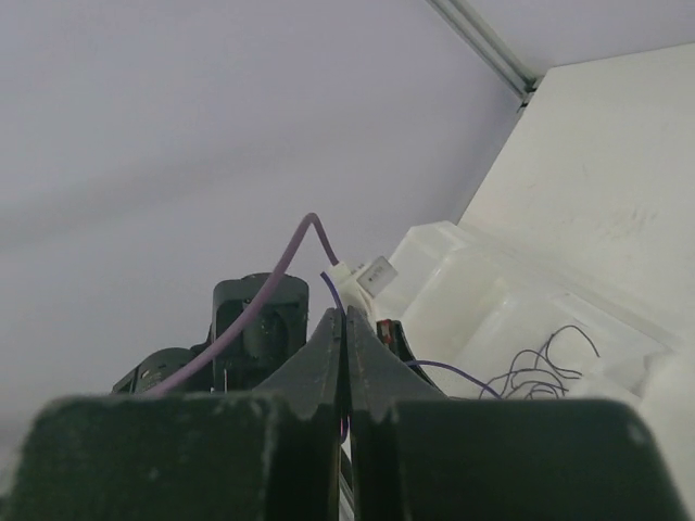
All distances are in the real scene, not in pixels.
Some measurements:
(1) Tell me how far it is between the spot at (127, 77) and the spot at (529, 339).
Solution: 56.6 centimeters
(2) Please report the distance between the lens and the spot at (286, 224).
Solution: 65.4 centimeters
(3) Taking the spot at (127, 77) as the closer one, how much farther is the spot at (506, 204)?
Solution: 11.6 centimeters
